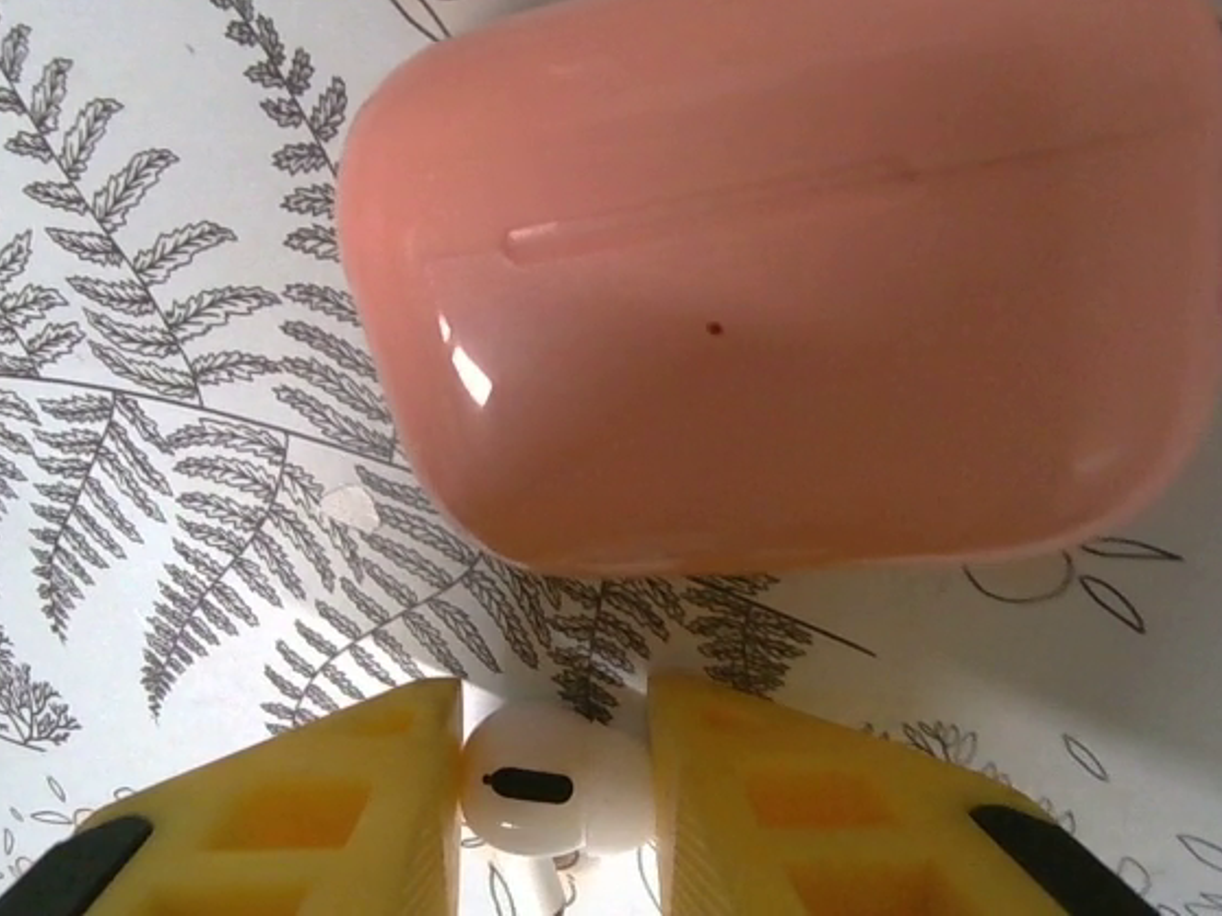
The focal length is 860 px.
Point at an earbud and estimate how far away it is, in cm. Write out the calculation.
Pixel: (556, 783)
Edge pixels: (557, 709), (557, 855)
Span in pixels = 855 − 709 = 146 px
True span ≈ 1.5 cm
Distance from the camera = focal length × true span / span in pixels = 860 × 1.5 / 146 = 8.8 cm
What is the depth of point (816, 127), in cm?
4.9
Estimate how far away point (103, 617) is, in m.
0.119
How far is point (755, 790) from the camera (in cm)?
7.0
